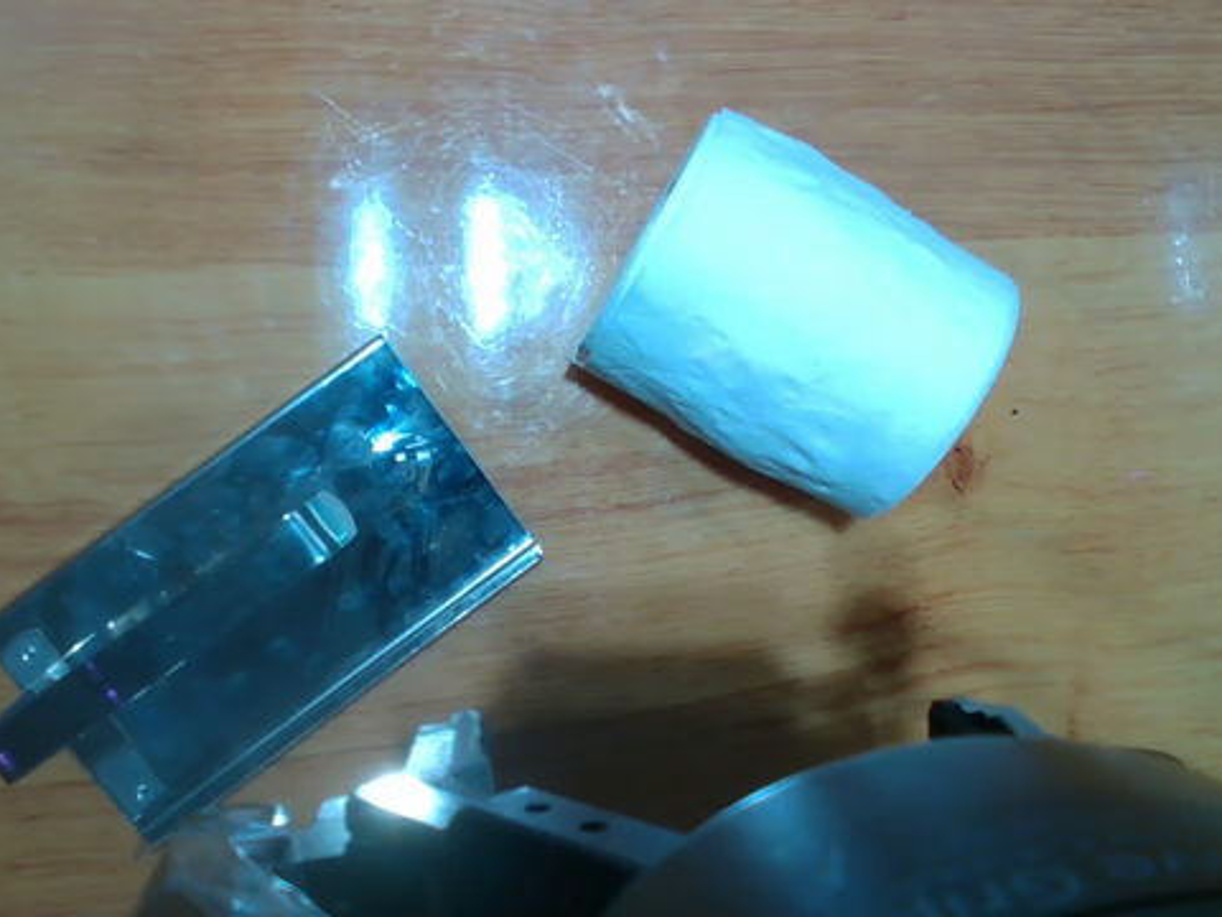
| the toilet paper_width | 11.0 centimetres. |
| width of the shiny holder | 10.2 centimetres. |
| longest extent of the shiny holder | 20.9 centimetres. |
